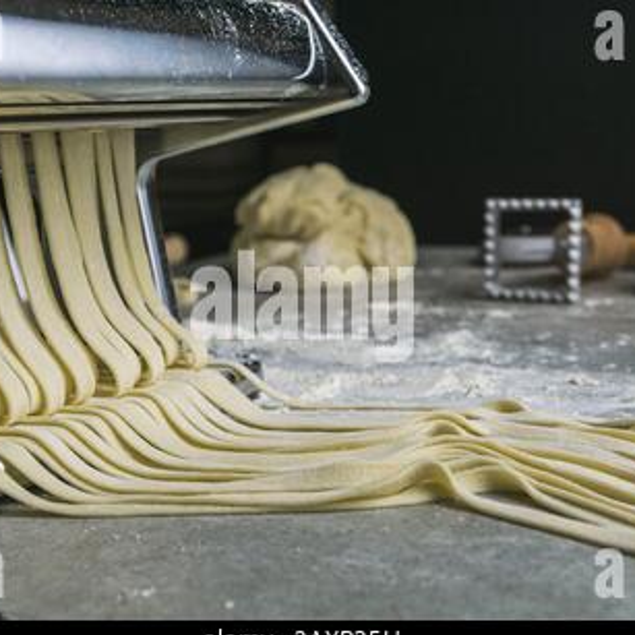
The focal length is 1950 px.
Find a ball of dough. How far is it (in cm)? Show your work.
Location: (321, 224)
Opposite edges: (236, 214), (414, 236)
Span in pixels = sqrt((414 - 236)**2 + (236 - 214)**2) = 179 px
Actual span ~ 11.3 cm
Distance = focal length * actual span / span in pixels = 1950 * 11.3 / 179 = 123.1 cm
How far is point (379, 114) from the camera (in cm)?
145.2
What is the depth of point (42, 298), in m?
0.838
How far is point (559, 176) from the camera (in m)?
1.391
